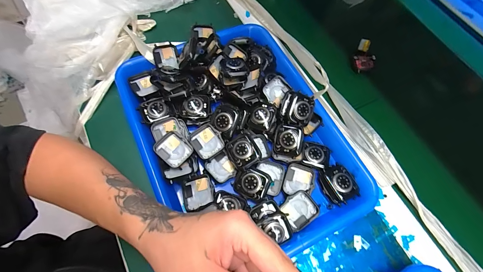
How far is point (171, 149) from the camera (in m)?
0.298
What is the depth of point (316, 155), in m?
0.321
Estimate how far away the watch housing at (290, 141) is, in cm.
32.1
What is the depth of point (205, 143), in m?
0.308
